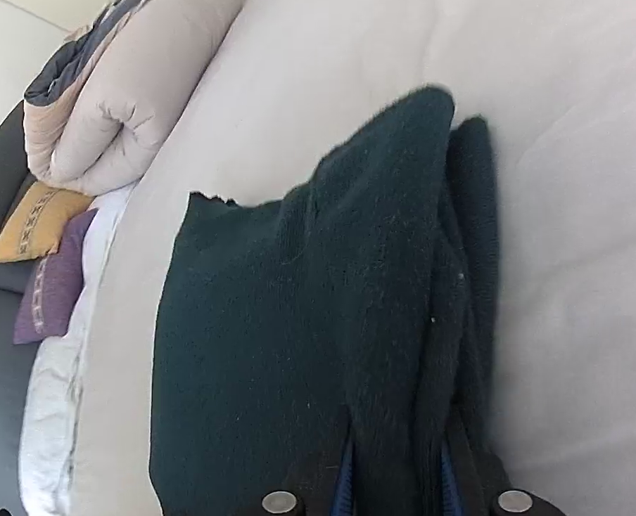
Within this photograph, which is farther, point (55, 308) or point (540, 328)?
point (55, 308)

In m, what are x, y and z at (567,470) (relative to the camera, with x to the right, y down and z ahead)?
(0.078, 0.067, 0.109)

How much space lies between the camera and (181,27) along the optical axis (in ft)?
3.375

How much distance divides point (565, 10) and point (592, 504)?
0.226 m

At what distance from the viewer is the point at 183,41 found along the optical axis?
1025 mm

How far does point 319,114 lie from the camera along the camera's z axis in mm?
340

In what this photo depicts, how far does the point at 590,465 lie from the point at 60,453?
1.154 metres

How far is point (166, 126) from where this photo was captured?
1003 mm

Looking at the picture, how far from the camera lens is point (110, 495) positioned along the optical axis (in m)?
0.509

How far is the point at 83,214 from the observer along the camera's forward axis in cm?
123.7

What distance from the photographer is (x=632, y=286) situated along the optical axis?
4.41 inches

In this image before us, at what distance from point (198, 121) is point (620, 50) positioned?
2.375ft

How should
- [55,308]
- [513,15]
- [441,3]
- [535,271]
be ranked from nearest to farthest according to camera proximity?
1. [535,271]
2. [513,15]
3. [441,3]
4. [55,308]

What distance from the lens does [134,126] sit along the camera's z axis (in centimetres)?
95.0

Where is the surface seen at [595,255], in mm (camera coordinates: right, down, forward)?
(94, -3, 127)

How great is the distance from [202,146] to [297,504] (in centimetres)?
62.5

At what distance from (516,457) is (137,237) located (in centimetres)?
81.8

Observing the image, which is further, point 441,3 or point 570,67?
point 441,3

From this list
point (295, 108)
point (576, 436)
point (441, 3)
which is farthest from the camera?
point (295, 108)

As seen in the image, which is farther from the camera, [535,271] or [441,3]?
[441,3]

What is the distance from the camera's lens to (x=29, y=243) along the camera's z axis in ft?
3.916

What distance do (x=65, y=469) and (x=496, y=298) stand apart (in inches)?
43.79

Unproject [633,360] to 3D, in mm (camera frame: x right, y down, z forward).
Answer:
(96, 30, 105)
